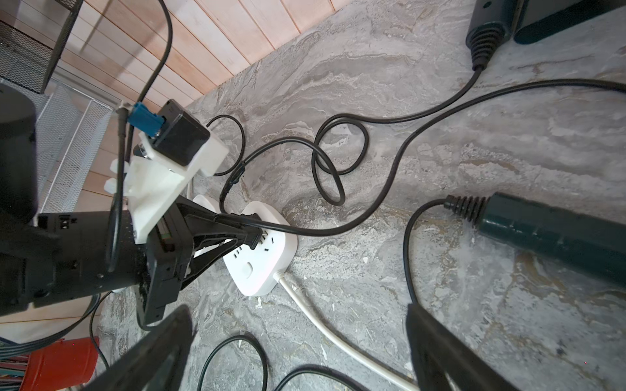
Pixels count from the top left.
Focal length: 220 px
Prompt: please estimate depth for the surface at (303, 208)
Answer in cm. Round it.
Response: 30 cm

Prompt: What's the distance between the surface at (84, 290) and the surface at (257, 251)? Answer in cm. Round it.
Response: 16 cm

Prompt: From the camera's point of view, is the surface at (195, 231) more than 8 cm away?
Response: yes

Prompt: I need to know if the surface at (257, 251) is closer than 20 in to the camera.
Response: yes

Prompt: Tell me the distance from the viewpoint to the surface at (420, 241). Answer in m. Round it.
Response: 0.21 m

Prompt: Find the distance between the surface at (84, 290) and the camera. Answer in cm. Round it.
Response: 15 cm

